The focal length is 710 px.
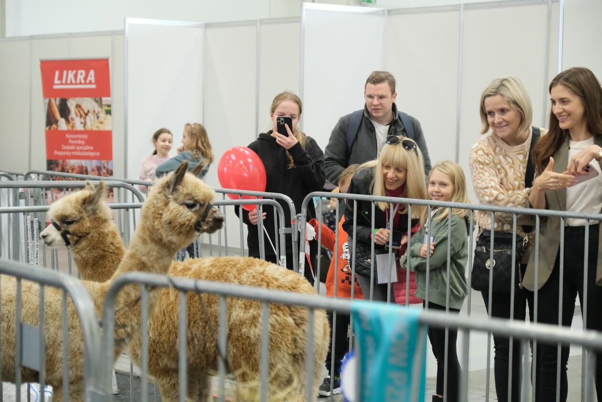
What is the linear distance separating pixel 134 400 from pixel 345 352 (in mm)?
1261

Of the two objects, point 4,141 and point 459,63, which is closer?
point 459,63

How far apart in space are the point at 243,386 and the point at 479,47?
5507 millimetres

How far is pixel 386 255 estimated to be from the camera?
3.91m

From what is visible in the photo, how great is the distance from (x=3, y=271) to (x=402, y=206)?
2492 mm

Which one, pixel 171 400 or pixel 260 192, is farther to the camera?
pixel 260 192

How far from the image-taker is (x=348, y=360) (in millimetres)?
1637

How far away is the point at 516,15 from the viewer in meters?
6.80

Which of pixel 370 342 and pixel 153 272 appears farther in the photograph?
pixel 153 272

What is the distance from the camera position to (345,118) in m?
5.01

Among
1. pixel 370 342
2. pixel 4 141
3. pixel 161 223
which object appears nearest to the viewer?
pixel 370 342

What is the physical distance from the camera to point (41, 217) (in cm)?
500

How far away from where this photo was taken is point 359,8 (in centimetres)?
746

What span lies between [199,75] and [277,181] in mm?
4710

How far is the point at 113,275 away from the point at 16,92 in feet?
29.5

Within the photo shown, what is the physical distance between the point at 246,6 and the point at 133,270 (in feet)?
36.0

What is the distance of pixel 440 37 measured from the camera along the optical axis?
23.8ft

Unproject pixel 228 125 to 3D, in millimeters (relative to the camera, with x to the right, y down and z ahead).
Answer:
(-911, -941, 8867)

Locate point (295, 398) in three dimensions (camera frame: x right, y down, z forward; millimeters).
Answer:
(-22, 741, 2668)

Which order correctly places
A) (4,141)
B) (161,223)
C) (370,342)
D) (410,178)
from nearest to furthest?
1. (370,342)
2. (161,223)
3. (410,178)
4. (4,141)

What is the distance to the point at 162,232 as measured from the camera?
2.47m

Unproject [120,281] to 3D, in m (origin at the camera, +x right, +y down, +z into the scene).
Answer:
(-0.45, 0.20, 1.77)

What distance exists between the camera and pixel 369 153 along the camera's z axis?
16.1 feet
